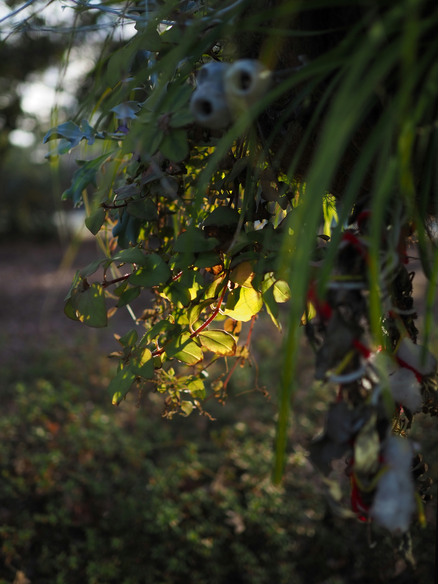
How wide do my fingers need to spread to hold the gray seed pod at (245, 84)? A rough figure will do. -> Around 1 inch across.
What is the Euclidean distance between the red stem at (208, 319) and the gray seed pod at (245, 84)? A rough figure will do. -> Around 6 inches, point to point.
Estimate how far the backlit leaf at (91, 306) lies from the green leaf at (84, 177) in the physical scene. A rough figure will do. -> That's roughly 5 inches.
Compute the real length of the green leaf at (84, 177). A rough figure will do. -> Estimated 2 inches.
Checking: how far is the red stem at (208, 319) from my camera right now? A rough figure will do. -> 13 inches.
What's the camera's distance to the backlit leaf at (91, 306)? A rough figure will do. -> 12 inches or so.
